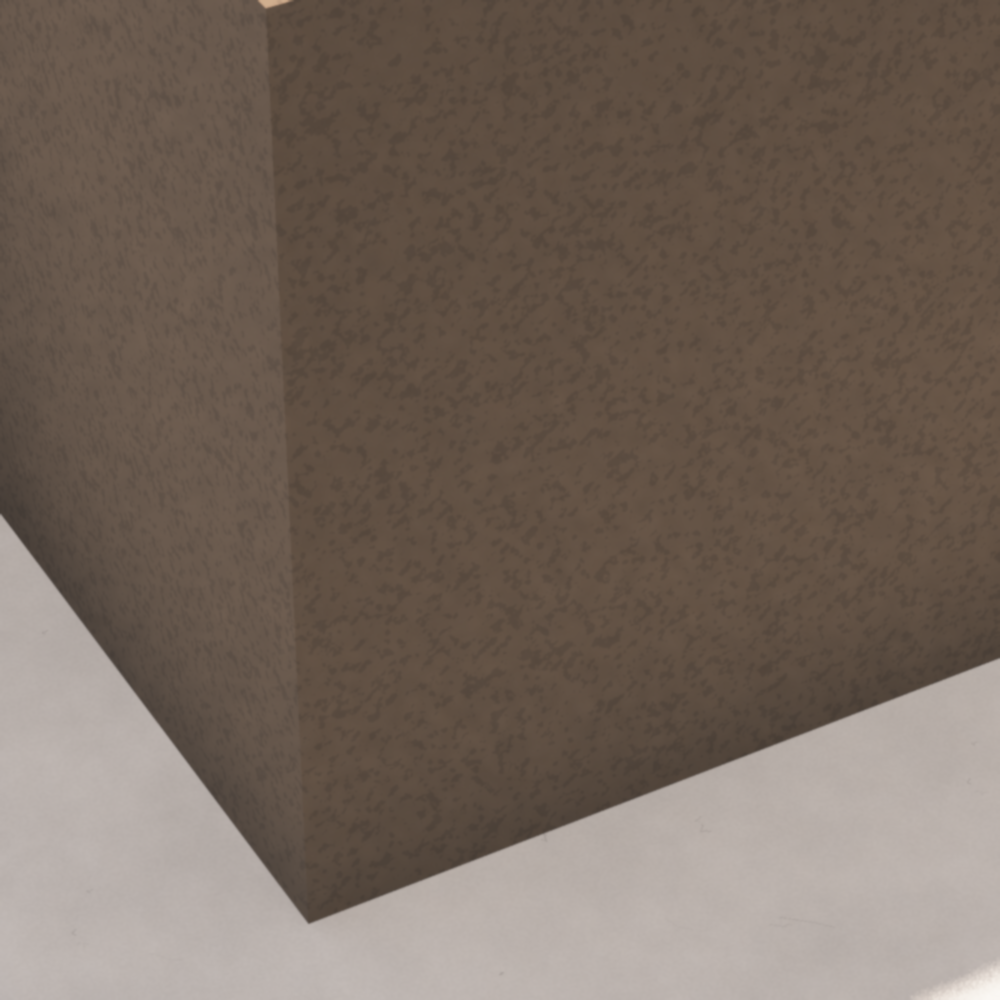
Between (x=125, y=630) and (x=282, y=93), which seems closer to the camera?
(x=282, y=93)

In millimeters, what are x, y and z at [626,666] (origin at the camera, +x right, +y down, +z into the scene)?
(26, 35, 842)

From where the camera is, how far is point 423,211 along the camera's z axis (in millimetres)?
745

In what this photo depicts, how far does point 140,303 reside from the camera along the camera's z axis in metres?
0.810

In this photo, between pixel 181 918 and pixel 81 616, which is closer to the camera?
pixel 181 918

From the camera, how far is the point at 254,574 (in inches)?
31.44

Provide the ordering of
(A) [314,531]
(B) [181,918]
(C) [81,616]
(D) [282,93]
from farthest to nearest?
(C) [81,616] → (B) [181,918] → (A) [314,531] → (D) [282,93]

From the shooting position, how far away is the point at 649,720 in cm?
85.5

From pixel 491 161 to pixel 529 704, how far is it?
0.447 feet

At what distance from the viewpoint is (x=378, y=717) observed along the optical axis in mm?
813

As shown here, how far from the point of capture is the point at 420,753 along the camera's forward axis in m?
0.825

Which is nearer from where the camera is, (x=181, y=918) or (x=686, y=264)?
(x=686, y=264)

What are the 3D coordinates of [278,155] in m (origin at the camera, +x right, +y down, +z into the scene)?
(-0.040, -0.062, 0.721)

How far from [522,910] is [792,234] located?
6.06 inches

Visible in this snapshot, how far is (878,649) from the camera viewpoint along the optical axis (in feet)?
2.887

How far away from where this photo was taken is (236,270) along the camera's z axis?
755 millimetres

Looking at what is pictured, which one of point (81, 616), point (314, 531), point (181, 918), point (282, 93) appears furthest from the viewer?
point (81, 616)

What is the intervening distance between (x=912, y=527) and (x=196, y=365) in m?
0.168

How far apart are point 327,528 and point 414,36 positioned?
106 mm

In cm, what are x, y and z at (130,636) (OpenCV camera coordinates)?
(-8.1, 3.0, 88.5)

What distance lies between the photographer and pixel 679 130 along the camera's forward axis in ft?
2.513

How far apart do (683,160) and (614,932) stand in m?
0.167

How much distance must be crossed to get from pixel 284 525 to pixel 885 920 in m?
0.159
